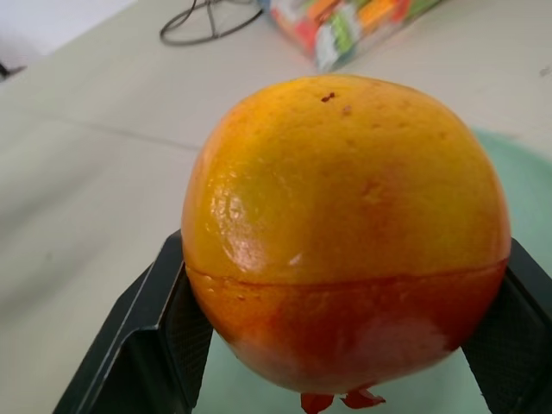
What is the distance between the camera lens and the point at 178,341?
6.2 centimetres

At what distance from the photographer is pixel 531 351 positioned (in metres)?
0.058

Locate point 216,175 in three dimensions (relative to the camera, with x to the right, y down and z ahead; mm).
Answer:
(-10, -6, 61)

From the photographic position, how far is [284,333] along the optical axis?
0.056 meters

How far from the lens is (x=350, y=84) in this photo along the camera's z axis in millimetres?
65

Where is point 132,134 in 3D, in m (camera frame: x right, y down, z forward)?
(-0.127, -0.065, 0.309)

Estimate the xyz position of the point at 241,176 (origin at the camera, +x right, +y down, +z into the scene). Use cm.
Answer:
(-0.5, -0.5, 5.8)

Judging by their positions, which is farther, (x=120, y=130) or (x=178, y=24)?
(x=178, y=24)

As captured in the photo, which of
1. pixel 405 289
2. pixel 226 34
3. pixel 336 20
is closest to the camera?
pixel 405 289

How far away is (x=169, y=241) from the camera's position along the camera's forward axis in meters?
0.074

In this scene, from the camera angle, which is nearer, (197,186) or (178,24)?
(197,186)

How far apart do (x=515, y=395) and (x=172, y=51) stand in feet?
1.497

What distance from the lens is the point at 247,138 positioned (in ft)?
0.199

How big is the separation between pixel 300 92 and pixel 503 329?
5.9 centimetres

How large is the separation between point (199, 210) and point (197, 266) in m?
0.010

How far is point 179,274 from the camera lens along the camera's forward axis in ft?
0.216

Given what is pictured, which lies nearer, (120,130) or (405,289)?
(405,289)

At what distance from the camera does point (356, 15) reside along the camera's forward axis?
301 mm

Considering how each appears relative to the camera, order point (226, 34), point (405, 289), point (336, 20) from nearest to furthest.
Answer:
point (405, 289), point (336, 20), point (226, 34)

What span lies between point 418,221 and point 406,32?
0.301 metres

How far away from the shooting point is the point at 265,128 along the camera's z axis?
0.060 m

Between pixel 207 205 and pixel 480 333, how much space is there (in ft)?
0.205

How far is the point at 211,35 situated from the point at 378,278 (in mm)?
439
